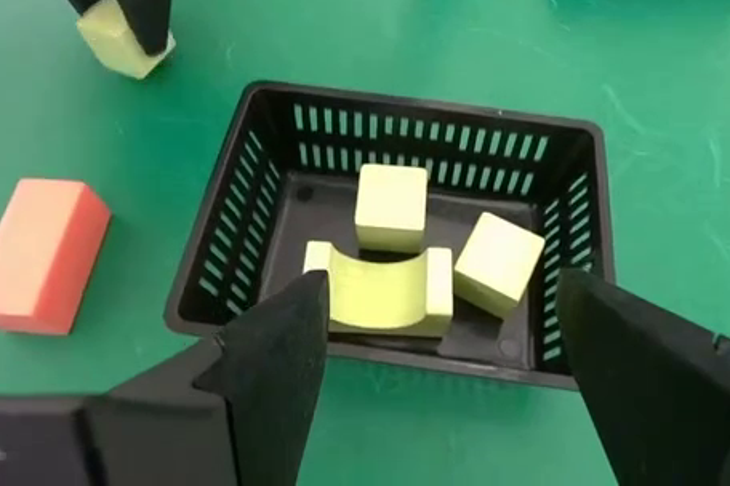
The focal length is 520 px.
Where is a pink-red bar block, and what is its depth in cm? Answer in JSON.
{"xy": [26, 291], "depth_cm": 19.9}
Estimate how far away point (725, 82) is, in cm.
29.9
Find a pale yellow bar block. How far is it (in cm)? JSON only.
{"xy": [393, 301], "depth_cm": 21.2}
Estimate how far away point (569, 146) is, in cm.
22.1
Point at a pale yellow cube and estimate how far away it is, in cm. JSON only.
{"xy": [104, 29], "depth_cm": 25.2}
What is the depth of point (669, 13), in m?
0.33
